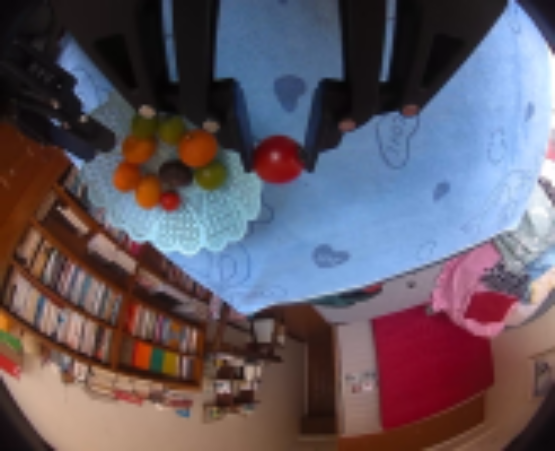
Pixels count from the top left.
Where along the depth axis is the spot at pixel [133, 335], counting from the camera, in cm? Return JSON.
{"result_cm": 102.4}
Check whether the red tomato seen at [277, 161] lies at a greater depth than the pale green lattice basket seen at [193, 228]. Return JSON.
{"result": false}
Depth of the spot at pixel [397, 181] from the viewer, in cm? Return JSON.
{"result_cm": 24.4}
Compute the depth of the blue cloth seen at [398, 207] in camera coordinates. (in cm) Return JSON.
{"result_cm": 27.6}
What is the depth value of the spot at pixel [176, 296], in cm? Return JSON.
{"result_cm": 148.1}
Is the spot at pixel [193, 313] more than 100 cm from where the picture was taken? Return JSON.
{"result": true}
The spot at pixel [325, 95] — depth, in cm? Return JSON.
{"result_cm": 6.7}
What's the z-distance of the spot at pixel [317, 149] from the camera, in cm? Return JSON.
{"result_cm": 9.7}
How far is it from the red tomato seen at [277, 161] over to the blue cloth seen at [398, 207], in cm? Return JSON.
{"result_cm": 24.2}
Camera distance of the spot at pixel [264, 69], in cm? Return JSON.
{"result_cm": 15.9}
